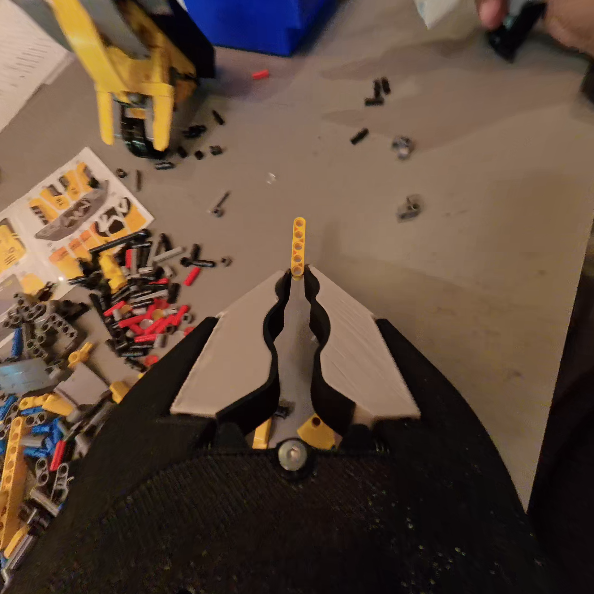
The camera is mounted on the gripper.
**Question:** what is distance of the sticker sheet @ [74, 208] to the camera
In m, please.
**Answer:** 0.227 m

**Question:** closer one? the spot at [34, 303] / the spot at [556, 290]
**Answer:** the spot at [556, 290]

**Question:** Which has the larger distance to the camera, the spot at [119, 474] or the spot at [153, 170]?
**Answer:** the spot at [153, 170]

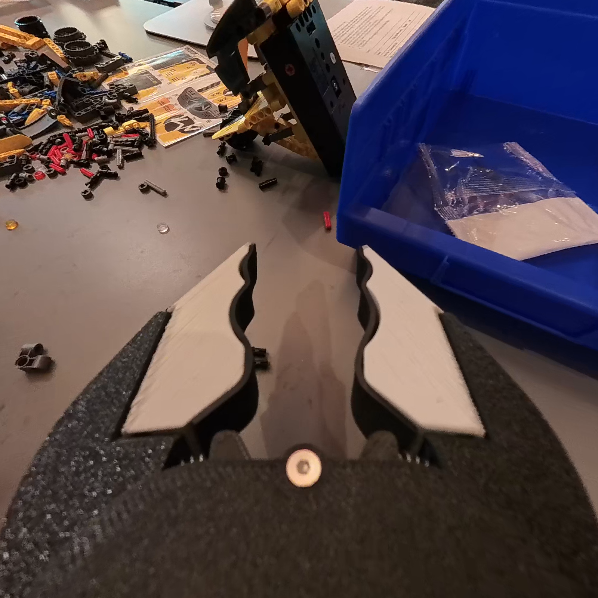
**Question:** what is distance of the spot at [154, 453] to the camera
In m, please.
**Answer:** 0.061 m

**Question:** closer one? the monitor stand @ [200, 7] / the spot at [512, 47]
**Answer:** the spot at [512, 47]

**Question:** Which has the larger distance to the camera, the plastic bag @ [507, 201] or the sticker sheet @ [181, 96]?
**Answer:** the sticker sheet

